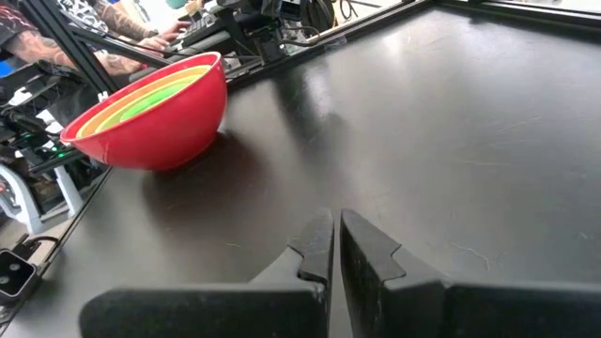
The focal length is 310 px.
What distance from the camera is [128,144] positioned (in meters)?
0.38

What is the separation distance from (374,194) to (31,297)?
371mm

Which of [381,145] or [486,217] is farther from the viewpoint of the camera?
[381,145]

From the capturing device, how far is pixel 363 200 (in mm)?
254

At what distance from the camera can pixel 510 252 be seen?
17.6 centimetres

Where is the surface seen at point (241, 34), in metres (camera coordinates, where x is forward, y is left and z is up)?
(0.620, 0.121, 0.278)

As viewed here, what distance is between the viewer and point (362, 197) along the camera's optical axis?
256mm

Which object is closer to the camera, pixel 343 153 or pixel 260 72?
pixel 343 153

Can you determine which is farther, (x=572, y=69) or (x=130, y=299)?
(x=572, y=69)

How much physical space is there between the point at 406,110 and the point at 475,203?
0.520ft

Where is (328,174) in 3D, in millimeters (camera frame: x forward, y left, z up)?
(301, -27, -4)

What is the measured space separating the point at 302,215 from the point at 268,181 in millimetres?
78

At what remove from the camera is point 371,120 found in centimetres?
35.1

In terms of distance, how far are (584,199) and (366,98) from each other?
0.26 meters

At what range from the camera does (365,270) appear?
0.223ft

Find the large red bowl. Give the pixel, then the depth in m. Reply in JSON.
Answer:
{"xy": [155, 116], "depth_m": 0.372}

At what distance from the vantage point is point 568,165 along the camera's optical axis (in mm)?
208

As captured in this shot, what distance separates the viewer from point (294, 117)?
0.44 metres
